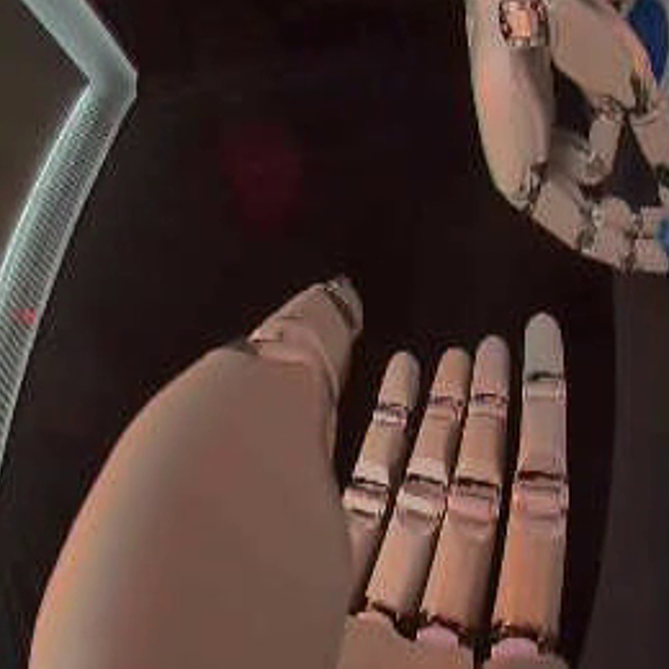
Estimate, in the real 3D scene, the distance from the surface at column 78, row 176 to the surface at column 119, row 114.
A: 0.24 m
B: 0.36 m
B
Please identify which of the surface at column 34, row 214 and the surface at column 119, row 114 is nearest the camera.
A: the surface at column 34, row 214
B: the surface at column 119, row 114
A
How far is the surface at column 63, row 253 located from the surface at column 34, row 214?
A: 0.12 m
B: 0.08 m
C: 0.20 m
C
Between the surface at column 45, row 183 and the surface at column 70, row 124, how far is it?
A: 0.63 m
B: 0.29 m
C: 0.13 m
B
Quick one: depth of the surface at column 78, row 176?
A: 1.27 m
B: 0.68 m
A
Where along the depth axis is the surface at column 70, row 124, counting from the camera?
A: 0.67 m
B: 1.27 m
B
